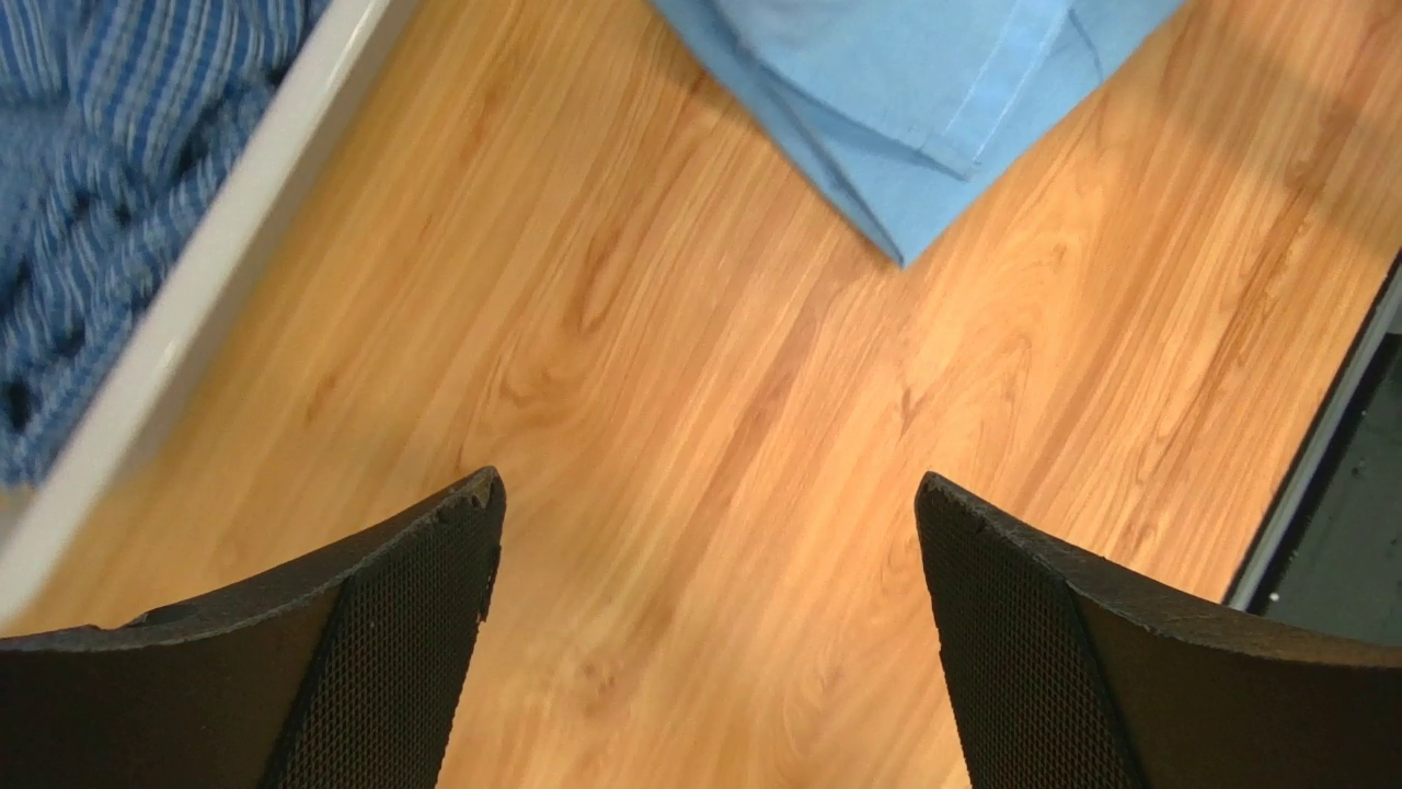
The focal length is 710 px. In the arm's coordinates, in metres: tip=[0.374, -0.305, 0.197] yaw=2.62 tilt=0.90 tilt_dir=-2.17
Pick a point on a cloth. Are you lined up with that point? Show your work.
Cloth: at (138, 78)
Going straight down, the gripper lands at: (670, 448)
Error right in the image ≈ -0.152 m
Error up in the image ≈ 0.105 m
Image right, in the arm's axes = (cos(yaw), sin(yaw)) = (cos(2.62), sin(2.62)) = (-0.867, 0.498)
Image up, in the arm's axes = (-sin(yaw), cos(yaw)) = (-0.498, -0.867)
Move = error right * image right + error up * image up = -0.152 * (-0.867, 0.498) + 0.105 * (-0.498, -0.867) = (0.079, -0.167) m
New position = tip + move = (0.374, -0.305) + (0.079, -0.167) = (0.453, -0.472) m
Length of the move = sqrt(0.079^2 + (-0.167)^2) = 0.185 m
Lined up (within 0.02 m)? 0.185 >= 0.02, so no
